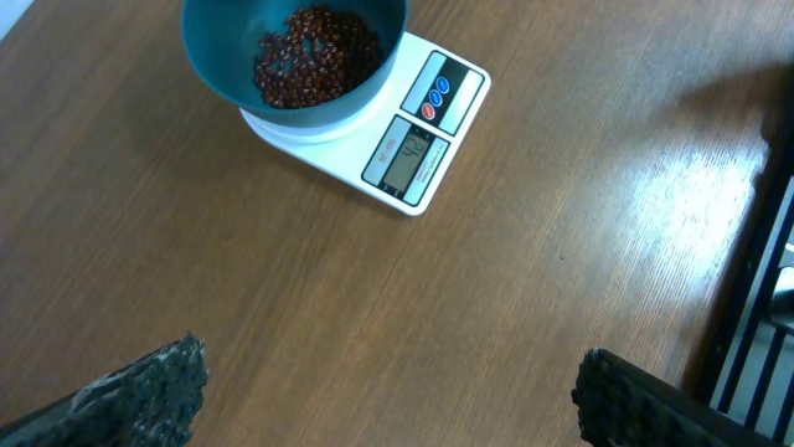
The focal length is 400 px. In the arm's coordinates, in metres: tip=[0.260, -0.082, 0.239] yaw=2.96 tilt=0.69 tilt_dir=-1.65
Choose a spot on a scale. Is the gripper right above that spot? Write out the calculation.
Scale: at (387, 149)
Spot straight below the gripper: (419, 332)
Gap right in the picture ≈ -0.027 m
Gap up in the picture ≈ 0.155 m
Picture right, in the arm's axes = (cos(yaw), sin(yaw)) = (cos(2.96), sin(2.96)) = (-0.984, 0.181)
Picture up, in the arm's axes = (-sin(yaw), cos(yaw)) = (-0.181, -0.984)
Move = gap right × picture right + gap up × picture up = -0.027 × (-0.984, 0.181) + 0.155 × (-0.181, -0.984) = (-0.001, -0.157) m
Target = tip + move = (0.260, -0.082) + (-0.001, -0.157) = (0.259, -0.239) m
Distance to move = √((-0.001)² + (-0.157)²) = 0.157 m
Lined up (within 0.02 m)? 0.157 ≥ 0.02, so no
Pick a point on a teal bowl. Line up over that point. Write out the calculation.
Teal bowl: at (225, 24)
Spot straight below the gripper: (419, 332)
Gap right in the picture ≈ -0.158 m
Gap up in the picture ≈ 0.246 m
Picture right, in the arm's axes = (cos(yaw), sin(yaw)) = (cos(2.96), sin(2.96)) = (-0.984, 0.181)
Picture up, in the arm's axes = (-sin(yaw), cos(yaw)) = (-0.181, -0.984)
Move = gap right × picture right + gap up × picture up = -0.158 × (-0.984, 0.181) + 0.246 × (-0.181, -0.984) = (0.111, -0.271) m
Target = tip + move = (0.260, -0.082) + (0.111, -0.271) = (0.371, -0.353) m
Distance to move = √(0.111² + (-0.271)²) = 0.293 m
Lined up already (within 0.02 m)? 0.293 ≥ 0.02, so no
